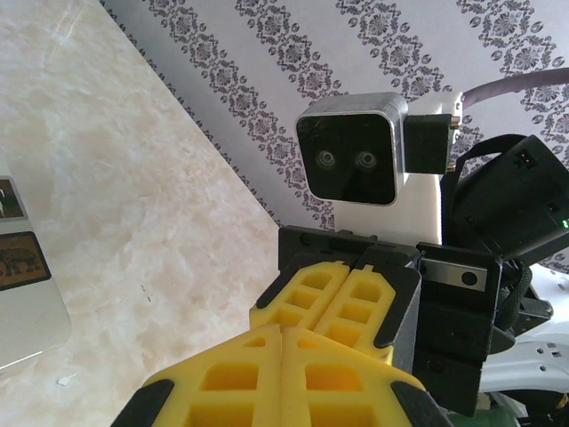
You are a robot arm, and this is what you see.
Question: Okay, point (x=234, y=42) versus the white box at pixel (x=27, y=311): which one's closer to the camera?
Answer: The white box at pixel (x=27, y=311), by the look of it.

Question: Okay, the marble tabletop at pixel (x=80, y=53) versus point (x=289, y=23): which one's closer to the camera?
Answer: The marble tabletop at pixel (x=80, y=53), by the look of it.

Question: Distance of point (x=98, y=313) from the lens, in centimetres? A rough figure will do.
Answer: Approximately 34 centimetres.

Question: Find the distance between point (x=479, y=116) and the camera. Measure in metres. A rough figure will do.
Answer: Approximately 0.56 metres.

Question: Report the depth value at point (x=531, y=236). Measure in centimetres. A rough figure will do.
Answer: I'd estimate 19 centimetres.

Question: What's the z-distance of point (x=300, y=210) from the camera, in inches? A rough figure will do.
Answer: Somewhere near 29 inches.

